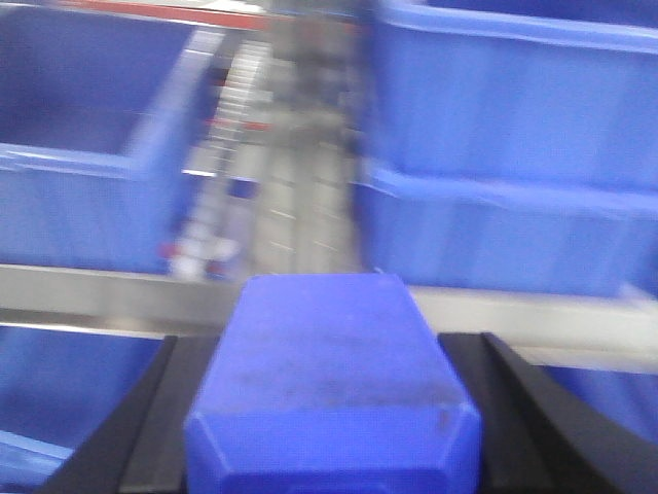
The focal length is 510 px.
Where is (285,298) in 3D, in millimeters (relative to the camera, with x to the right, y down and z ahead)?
(-10, 15, 110)

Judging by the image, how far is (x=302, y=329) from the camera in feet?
0.319

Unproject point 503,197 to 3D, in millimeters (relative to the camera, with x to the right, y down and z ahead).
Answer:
(171, -32, 509)

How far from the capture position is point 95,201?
1.728 feet

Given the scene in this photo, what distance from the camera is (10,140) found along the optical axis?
787 mm

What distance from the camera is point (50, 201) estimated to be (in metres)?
0.530

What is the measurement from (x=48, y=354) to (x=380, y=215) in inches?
32.88

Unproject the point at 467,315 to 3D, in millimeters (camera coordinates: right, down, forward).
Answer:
(163, 104, 615)

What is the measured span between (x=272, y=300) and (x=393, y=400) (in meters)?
0.042

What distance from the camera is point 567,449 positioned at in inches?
2.88

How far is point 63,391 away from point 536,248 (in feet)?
2.933

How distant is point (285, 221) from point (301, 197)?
49 mm

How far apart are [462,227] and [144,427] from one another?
0.485m

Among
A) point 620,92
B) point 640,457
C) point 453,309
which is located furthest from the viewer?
point 453,309

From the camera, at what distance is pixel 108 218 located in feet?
1.762

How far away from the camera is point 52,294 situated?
1.967ft

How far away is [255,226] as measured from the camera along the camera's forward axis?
0.636 m

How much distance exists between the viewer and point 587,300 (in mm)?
612

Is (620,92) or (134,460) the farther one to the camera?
(620,92)

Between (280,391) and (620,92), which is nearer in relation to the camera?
(280,391)

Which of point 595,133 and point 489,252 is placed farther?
point 489,252

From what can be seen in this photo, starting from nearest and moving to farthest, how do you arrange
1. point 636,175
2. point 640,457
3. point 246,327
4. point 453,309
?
point 640,457 → point 246,327 → point 636,175 → point 453,309

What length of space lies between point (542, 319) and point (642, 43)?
32.7cm
